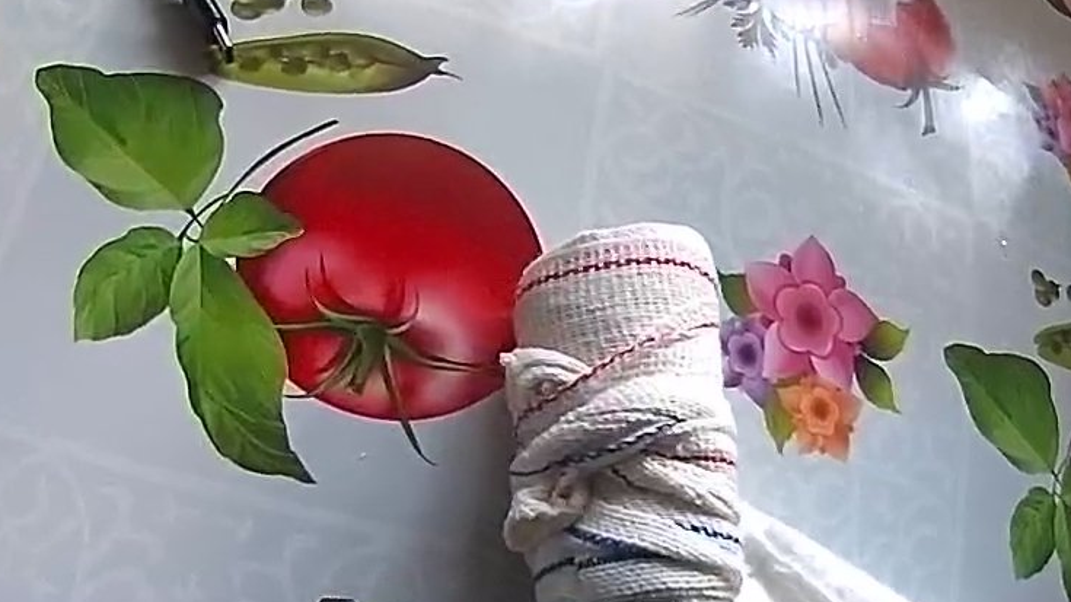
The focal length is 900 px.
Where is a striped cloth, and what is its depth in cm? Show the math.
Pixel: (620, 411)
Edges: (515, 451), (734, 437)
Span in the image = √((734 − 515)² + (451 − 437)²) = 219 px
True span ≈ 4.0 cm
Distance from the camera = focal length × true span ÷ span in the image = 900 × 4.0 ÷ 219 = 16.4 cm
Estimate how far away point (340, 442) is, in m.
0.186
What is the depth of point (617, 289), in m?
0.166
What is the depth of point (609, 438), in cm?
15.5
